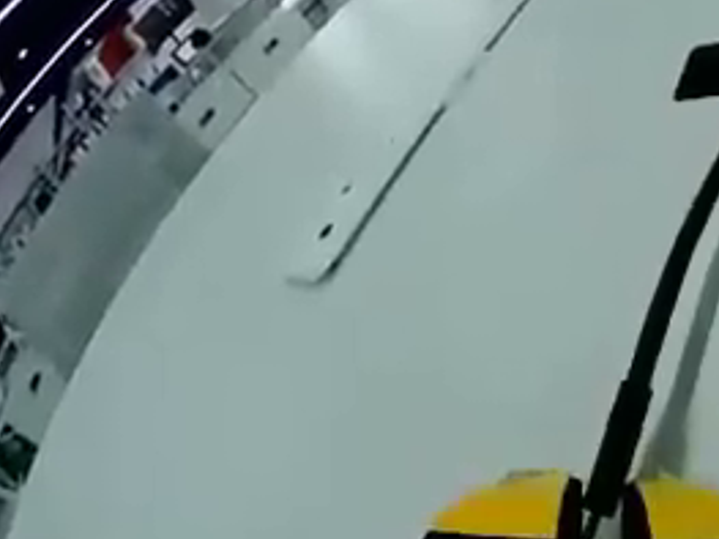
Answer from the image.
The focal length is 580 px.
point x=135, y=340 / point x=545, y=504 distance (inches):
21.4
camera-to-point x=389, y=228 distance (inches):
11.1
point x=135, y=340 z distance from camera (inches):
22.0
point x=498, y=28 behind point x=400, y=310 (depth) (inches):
4.6
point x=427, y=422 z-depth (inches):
7.2
